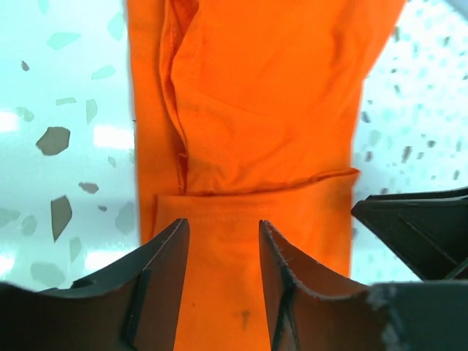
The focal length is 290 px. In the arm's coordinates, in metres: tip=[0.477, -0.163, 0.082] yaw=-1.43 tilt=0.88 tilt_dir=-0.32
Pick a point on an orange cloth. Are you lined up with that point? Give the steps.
Orange cloth: at (247, 87)
Going straight down, the gripper lands at: (188, 208)
Offset right in the image ≈ 0.048 m
Offset up in the image ≈ 0.087 m
Image right, in the arm's axes = (cos(yaw), sin(yaw)) = (cos(-1.43), sin(-1.43)) = (0.140, -0.990)
Image up, in the arm's axes = (-sin(yaw), cos(yaw)) = (0.990, 0.140)
Move = offset right · image right + offset up · image up = 0.048 · (0.140, -0.990) + 0.087 · (0.990, 0.140) = (0.093, -0.035) m
New position = tip + move = (0.477, -0.163) + (0.093, -0.035) = (0.570, -0.198) m
Distance to move = √(0.093² + (-0.035)²) = 0.099 m
Lined up (within 0.02 m)? 0.099 ≥ 0.02, so no
